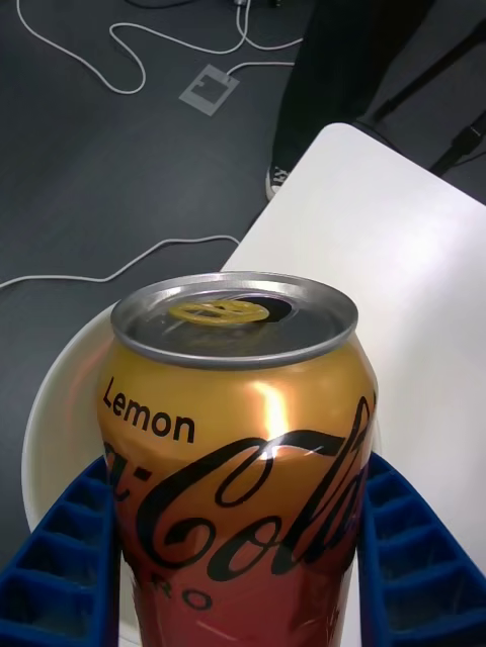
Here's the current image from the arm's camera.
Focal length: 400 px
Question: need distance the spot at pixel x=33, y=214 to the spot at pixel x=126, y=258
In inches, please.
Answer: 14.0 in

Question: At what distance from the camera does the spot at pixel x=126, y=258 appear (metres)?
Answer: 1.363 m

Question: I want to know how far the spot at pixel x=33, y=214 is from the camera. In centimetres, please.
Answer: 136.5 cm

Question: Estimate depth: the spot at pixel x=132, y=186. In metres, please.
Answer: 1.460 m

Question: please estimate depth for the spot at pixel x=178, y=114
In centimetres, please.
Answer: 160.5 cm

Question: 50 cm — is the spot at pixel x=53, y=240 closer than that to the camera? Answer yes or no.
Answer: No

